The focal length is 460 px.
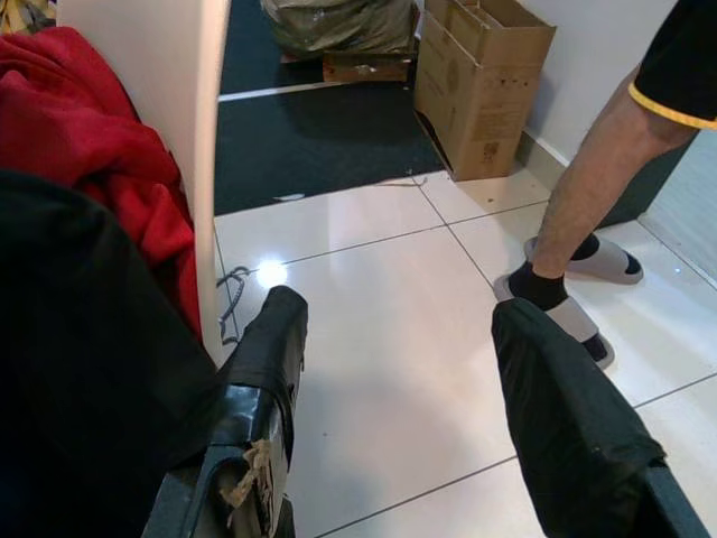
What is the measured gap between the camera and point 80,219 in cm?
18.4

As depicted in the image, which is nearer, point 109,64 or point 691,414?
point 109,64

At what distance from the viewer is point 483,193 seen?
4.428ft

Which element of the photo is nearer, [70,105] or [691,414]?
[70,105]

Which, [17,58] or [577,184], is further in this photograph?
[577,184]

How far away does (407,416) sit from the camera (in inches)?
34.34

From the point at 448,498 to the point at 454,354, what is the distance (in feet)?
0.94

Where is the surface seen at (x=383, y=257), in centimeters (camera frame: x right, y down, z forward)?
(5.6, -1.9, 115.7)

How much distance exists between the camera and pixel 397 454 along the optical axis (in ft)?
2.71

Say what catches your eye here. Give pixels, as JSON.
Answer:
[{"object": "red cloth", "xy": [108, 108]}]

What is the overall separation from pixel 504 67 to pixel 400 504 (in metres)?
1.01

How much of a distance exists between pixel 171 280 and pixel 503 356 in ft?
0.60

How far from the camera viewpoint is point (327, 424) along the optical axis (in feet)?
2.82

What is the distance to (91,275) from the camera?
183 millimetres

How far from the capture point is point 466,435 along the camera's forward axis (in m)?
0.85

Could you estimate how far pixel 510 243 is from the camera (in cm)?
120.8

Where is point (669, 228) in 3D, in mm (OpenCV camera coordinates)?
(852, -102, 1257)

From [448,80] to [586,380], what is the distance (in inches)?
54.24
